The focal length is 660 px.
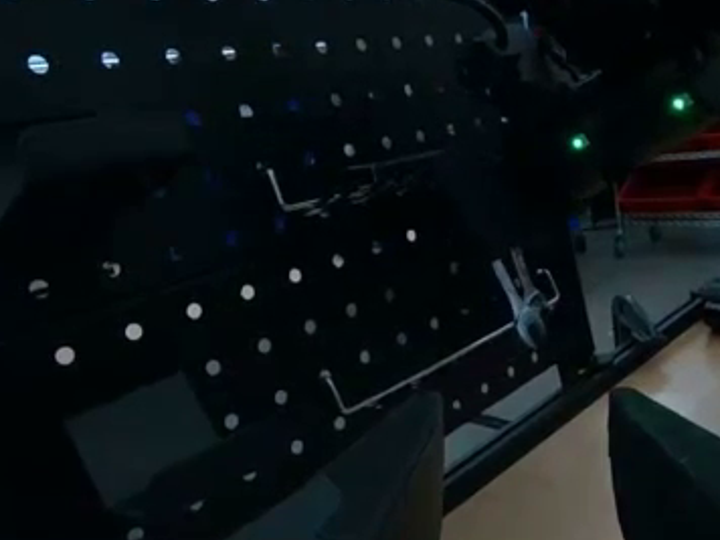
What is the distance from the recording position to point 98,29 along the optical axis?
0.35 metres

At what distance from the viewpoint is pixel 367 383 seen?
0.42m

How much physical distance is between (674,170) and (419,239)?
3203mm

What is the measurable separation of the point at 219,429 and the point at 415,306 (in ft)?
0.51

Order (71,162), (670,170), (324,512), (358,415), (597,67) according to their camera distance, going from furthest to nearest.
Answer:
(670,170) > (358,415) > (597,67) > (71,162) > (324,512)

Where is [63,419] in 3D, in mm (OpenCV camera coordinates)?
(-134, 69, 323)

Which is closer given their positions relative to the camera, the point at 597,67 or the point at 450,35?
the point at 597,67

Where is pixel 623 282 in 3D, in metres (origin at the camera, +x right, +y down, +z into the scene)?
(1.182, 0.050, 2.794)

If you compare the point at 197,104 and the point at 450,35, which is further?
the point at 450,35

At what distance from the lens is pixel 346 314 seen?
1.375 ft

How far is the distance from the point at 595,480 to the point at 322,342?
20.8cm

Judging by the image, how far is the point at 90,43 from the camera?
343 mm

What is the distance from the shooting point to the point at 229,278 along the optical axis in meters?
0.38

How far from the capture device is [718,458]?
0.237 feet

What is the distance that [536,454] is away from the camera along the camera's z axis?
1.570 ft

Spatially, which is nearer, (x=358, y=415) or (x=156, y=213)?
(x=156, y=213)

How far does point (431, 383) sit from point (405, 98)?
19.8cm

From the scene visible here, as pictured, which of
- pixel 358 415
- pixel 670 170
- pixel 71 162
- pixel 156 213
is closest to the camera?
pixel 71 162

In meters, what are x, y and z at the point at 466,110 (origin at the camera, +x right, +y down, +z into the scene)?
(0.081, -0.120, 0.494)

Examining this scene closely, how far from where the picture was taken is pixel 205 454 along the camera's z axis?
0.36 meters

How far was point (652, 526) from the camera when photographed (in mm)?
80

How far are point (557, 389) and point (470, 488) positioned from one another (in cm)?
13.7

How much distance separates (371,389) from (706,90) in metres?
0.26
